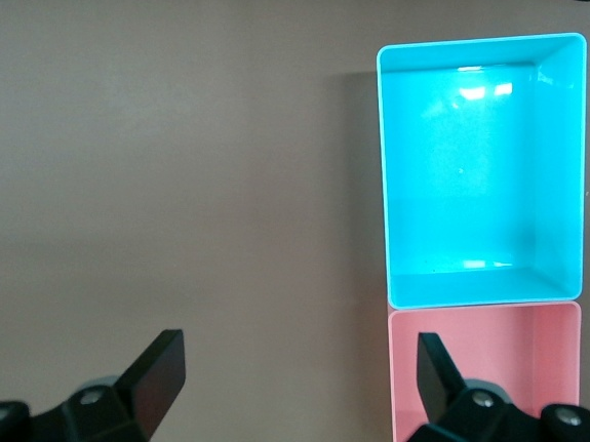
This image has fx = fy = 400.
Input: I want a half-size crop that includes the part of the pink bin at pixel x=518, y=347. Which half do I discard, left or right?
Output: left
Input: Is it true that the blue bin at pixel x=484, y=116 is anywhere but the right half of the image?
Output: no
